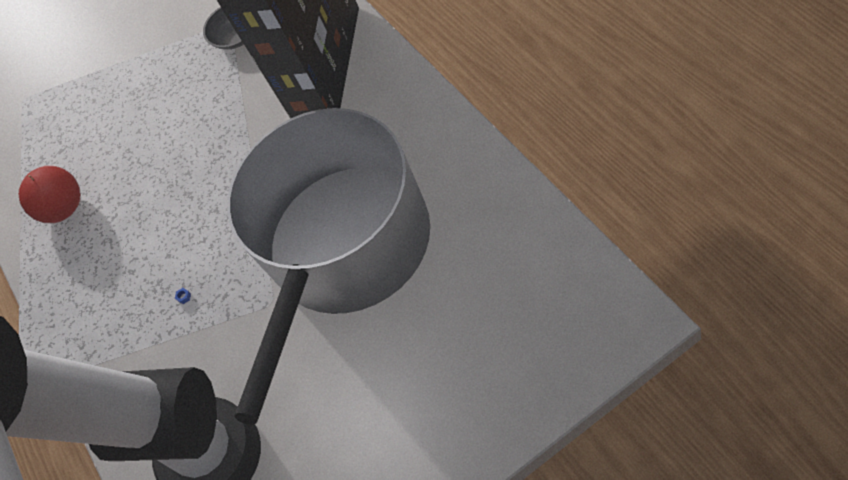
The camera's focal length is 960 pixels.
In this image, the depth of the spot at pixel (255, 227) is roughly 42.8 inches.
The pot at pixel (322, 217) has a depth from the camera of 44.4 inches.
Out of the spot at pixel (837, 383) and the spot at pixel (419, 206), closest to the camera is the spot at pixel (419, 206).
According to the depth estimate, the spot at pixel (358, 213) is 44.0 inches from the camera.
